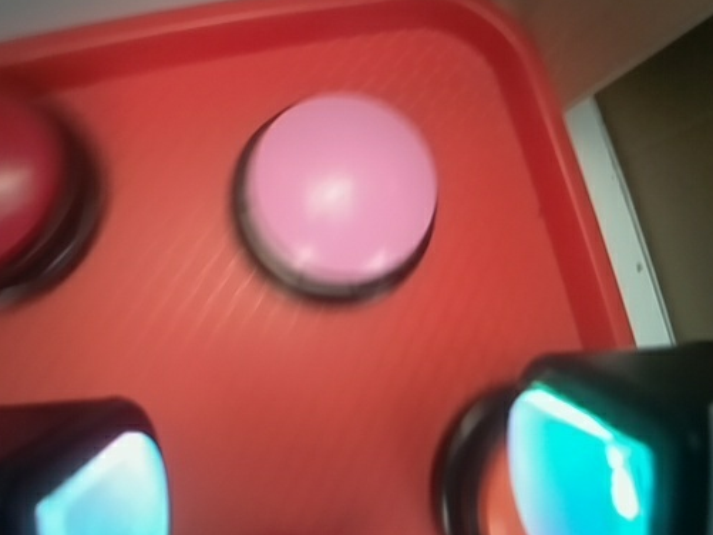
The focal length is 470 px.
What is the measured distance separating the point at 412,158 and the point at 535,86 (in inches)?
3.22

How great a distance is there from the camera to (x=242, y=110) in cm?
20.5

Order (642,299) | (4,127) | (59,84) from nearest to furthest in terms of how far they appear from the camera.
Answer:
(4,127)
(59,84)
(642,299)

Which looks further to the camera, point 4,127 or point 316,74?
point 316,74

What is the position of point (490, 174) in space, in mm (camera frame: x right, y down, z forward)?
(63, -44, 223)

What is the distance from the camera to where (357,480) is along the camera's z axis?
19.4 cm

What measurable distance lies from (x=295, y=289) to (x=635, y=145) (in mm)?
186

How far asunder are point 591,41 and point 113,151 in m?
0.206

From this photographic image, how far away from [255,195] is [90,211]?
70 millimetres

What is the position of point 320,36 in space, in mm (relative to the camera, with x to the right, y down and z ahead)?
(-16, -108, 214)

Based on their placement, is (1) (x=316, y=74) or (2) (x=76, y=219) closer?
(2) (x=76, y=219)

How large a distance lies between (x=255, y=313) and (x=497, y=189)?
12.5 centimetres

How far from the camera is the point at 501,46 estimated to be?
0.722 ft

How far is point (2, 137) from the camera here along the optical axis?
15.7 centimetres

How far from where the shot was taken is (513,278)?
0.717ft

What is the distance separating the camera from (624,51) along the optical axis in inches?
7.02

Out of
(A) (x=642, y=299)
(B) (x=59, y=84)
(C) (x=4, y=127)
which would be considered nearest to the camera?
(C) (x=4, y=127)

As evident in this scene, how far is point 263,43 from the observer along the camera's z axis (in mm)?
207

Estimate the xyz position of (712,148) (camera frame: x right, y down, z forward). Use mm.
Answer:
(156, -52, 197)

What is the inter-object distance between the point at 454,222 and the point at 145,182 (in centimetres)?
13.6

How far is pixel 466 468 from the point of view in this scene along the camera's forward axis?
0.185 meters

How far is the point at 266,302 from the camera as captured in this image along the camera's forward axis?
0.641ft

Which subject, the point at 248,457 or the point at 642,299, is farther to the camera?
the point at 642,299
